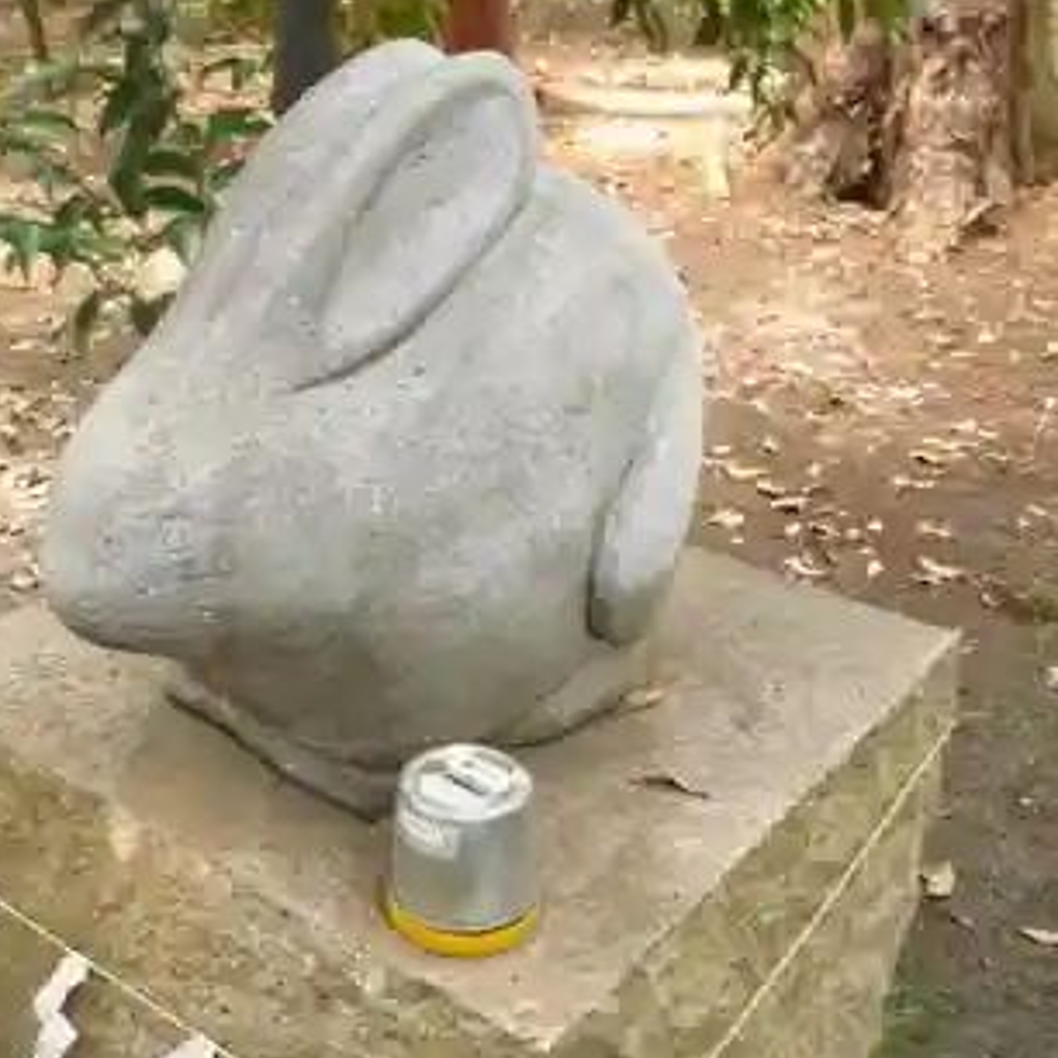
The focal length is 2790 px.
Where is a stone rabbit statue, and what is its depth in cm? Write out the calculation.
Location: (392, 437)
Endpoints: (274, 762), (523, 84)
Size in the image = sqrt((523 - 274)**2 + (762 - 84)**2) = 722 px
Physical size ~ 32.4 cm
Distance = focal length * physical size / size in the image = 2790 * 32.4 / 722 = 125.2 cm
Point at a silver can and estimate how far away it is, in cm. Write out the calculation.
Location: (465, 852)
Endpoints: (461, 952), (465, 745)
Size in the image = sqrt((465 - 461)**2 + (952 - 745)**2) = 207 px
Physical size ~ 9.3 cm
Distance = focal length * physical size / size in the image = 2790 * 9.3 / 207 = 125.3 cm
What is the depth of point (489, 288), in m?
1.27
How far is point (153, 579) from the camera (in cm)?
122.0
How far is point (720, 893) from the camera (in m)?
1.33
